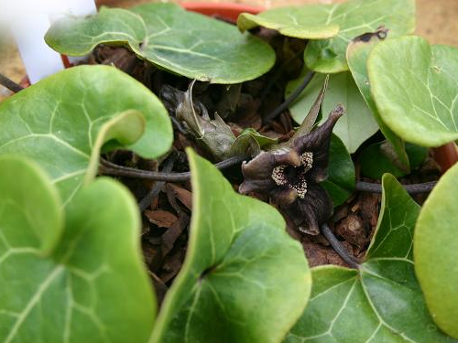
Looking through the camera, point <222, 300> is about 10 inches away.
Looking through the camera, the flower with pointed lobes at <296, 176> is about 11 inches away.
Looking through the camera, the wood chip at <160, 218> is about 12 inches away.
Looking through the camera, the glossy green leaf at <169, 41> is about 13 inches away.
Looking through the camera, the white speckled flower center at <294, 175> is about 11 inches away.
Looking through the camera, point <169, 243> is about 11 inches away.
